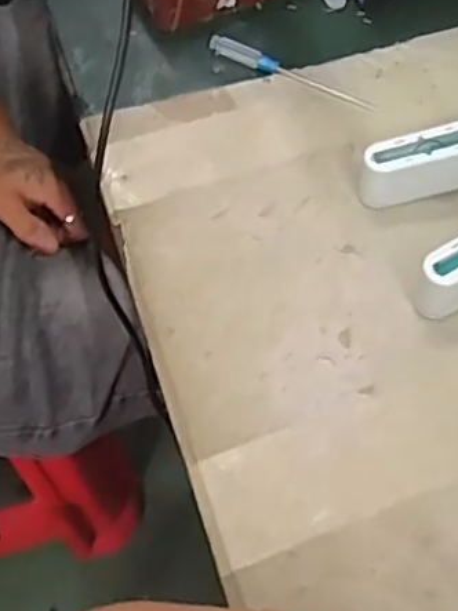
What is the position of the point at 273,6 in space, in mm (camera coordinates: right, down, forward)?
(34, -230, 582)

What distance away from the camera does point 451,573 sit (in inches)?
14.72

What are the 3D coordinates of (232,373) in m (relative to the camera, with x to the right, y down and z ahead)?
(0.002, 0.036, 0.431)

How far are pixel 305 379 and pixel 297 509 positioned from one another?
0.227ft

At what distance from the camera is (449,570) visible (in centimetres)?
37.5

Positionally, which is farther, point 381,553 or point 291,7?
point 291,7

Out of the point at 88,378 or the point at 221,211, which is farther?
the point at 88,378

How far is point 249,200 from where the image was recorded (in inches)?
19.26

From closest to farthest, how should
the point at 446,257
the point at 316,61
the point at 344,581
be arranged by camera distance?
the point at 344,581 → the point at 446,257 → the point at 316,61

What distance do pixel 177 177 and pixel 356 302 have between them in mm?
145

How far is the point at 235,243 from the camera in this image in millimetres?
472

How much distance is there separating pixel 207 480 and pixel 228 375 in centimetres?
5.7

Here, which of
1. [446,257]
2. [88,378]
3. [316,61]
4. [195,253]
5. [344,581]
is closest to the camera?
[344,581]

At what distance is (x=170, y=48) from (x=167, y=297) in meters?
0.209

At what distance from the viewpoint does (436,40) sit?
55.6 centimetres

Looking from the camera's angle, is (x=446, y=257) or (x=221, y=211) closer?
(x=446, y=257)

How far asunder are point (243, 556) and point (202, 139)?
266 millimetres

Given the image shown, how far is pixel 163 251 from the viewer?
0.469 m

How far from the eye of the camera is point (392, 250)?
463 millimetres

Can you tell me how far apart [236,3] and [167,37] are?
6.0 centimetres

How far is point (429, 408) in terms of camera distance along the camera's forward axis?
414 mm

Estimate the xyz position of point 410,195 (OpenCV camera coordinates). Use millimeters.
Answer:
(109, -67, 463)

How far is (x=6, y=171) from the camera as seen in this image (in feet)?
2.268
